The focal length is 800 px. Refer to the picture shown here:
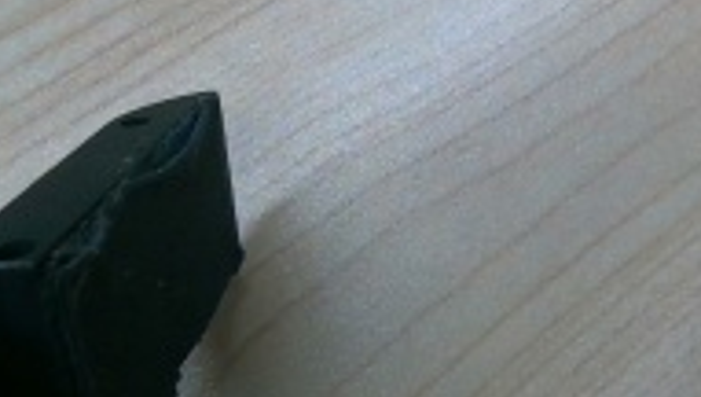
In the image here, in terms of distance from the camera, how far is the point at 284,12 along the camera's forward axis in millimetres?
119

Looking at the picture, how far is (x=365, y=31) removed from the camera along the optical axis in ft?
0.38

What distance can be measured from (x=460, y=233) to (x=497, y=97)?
0.02 m

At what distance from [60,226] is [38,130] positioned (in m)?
0.05

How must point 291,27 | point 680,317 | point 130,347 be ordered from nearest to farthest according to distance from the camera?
point 130,347, point 680,317, point 291,27

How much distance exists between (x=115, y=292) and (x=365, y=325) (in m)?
0.04

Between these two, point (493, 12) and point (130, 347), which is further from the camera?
point (493, 12)

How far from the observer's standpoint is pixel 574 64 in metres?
0.11

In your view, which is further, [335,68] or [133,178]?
[335,68]

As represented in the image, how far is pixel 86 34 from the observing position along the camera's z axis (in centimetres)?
12.3

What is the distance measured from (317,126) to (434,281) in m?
0.03

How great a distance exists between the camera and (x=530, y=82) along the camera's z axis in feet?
0.36

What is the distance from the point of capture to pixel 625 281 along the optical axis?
0.10 metres

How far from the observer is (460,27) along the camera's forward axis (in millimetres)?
114

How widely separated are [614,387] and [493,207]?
0.03 meters

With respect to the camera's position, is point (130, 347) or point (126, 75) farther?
point (126, 75)

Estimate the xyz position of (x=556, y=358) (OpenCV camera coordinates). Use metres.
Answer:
(0.025, 0.020, 0.096)

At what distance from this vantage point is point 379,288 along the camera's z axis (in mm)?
103

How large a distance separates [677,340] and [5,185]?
3.56 inches

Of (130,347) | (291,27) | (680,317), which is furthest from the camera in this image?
(291,27)

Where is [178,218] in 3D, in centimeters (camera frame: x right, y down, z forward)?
(-1.6, 0.2, 8.3)

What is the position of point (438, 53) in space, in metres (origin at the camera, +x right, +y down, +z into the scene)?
(0.013, -0.021, 0.113)

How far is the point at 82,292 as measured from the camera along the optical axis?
0.07 metres
